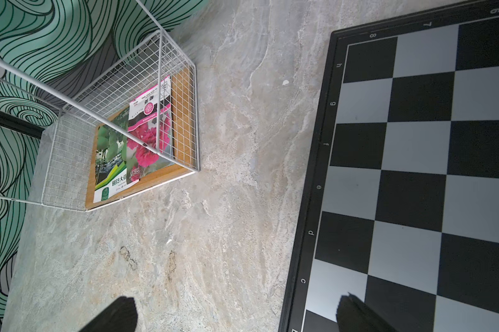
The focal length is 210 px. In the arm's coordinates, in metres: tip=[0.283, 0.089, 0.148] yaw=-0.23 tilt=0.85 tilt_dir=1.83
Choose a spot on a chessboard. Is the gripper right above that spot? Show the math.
Chessboard: pixel (413, 230)
Spot straight below the gripper: (293, 278)
Gap right in the image: about 0.091 m
Gap up in the image: about 0.037 m
Image right, in the arm's axes = (cos(yaw), sin(yaw)) = (cos(-0.23), sin(-0.23)) = (0.974, -0.228)
Image up, in the arm's axes = (-sin(yaw), cos(yaw)) = (0.228, 0.974)
Move = gap right * image right + gap up * image up = 0.091 * (0.974, -0.228) + 0.037 * (0.228, 0.974) = (0.097, 0.015) m
Target = tip + move = (0.283, 0.089) + (0.097, 0.015) = (0.380, 0.104) m
Distance to move = sqrt(0.097^2 + 0.015^2) = 0.098 m
Lined up (within 0.02 m)? 0.098 >= 0.02, so no
